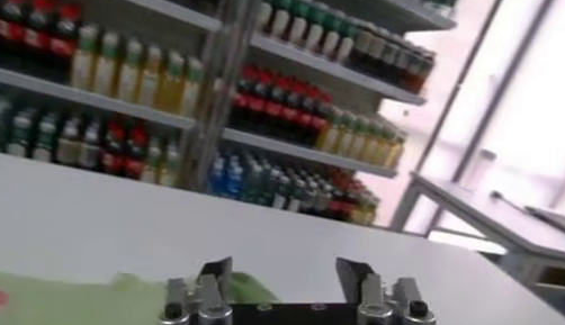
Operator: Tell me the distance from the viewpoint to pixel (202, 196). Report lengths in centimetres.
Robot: Looks like 60.6 cm.
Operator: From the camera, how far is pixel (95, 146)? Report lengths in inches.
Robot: Maybe 50.4 in.
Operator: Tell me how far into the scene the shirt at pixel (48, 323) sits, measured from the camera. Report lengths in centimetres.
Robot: The shirt at pixel (48, 323) sits about 28.1 cm away.
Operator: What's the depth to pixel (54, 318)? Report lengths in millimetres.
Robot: About 287 mm from the camera.
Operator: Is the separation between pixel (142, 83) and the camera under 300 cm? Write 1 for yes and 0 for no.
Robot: 1
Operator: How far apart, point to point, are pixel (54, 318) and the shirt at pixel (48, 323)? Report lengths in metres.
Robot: It's about 0.006 m.
